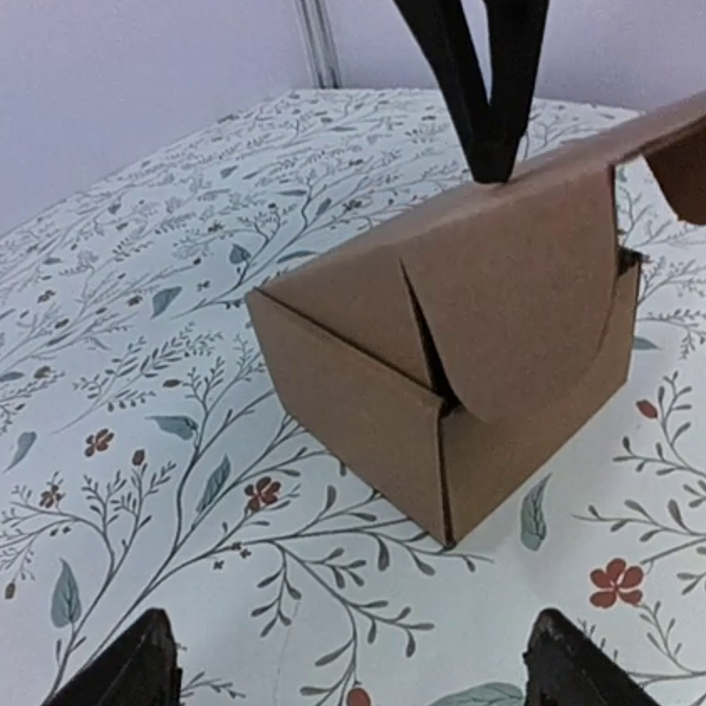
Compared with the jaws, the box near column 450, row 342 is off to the right.
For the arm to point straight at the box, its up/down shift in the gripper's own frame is 3 cm up.
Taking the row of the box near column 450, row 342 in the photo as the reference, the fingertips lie below it.
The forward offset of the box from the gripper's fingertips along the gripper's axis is 5 cm.
